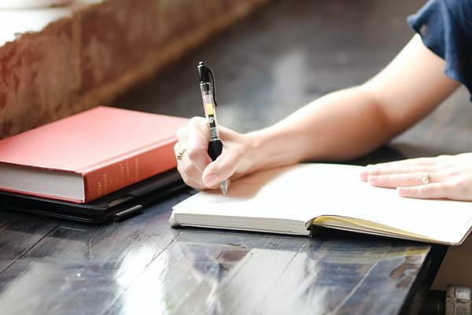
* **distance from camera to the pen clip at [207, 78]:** 1.24 metres
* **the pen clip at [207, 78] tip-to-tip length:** 0.05 metres
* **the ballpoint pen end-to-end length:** 0.13 metres
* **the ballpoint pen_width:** 0.01 metres
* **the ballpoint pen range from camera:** 1.23 metres
